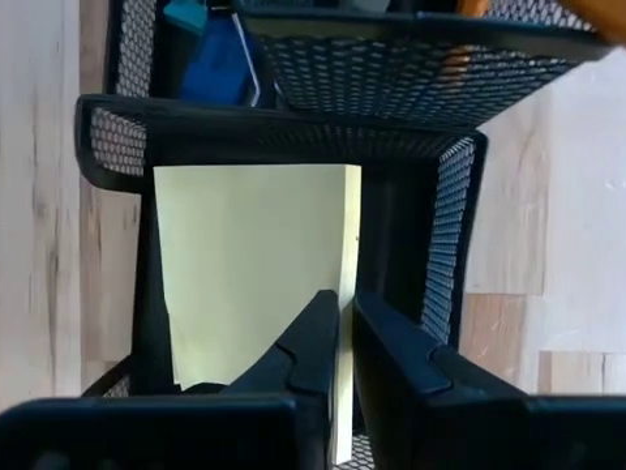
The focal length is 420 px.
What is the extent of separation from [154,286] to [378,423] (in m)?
0.11

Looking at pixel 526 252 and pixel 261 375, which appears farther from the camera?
pixel 526 252

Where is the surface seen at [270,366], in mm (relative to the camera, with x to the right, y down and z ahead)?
(-7, 20, 66)

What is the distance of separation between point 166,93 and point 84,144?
5.6 centimetres

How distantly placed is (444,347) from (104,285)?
0.13 m

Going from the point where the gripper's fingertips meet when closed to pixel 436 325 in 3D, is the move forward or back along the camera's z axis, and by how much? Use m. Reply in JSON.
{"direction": "forward", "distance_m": 0.043}

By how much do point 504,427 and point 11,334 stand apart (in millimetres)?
183

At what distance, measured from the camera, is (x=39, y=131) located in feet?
0.52

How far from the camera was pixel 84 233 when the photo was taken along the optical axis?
0.16 meters

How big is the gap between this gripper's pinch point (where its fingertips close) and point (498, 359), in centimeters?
8.2

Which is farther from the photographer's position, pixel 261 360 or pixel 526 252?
pixel 526 252

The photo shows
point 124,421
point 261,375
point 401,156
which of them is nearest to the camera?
point 124,421

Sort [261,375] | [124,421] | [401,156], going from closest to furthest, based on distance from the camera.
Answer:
[124,421] < [261,375] < [401,156]

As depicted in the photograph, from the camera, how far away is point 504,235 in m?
0.15

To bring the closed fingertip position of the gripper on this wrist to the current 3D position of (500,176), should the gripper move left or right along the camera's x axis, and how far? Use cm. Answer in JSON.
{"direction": "right", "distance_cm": 5.8}

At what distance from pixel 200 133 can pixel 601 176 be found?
0.465 ft

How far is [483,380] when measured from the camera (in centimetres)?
6.4

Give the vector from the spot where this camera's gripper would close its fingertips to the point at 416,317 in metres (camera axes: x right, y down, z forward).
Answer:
(0.029, 0.012, 0.048)

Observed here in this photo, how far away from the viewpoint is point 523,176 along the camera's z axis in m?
0.15

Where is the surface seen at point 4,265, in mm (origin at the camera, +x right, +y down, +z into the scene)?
(-119, 12, 160)

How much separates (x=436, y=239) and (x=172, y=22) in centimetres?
12.2

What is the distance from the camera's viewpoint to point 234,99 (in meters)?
0.15

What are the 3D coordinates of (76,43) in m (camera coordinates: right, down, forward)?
(-0.088, -0.071, 0.156)

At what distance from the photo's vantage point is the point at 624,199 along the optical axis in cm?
15.3

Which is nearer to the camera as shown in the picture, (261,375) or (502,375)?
(261,375)

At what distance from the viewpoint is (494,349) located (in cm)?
15.8

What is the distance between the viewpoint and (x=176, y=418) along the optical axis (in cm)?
3.4
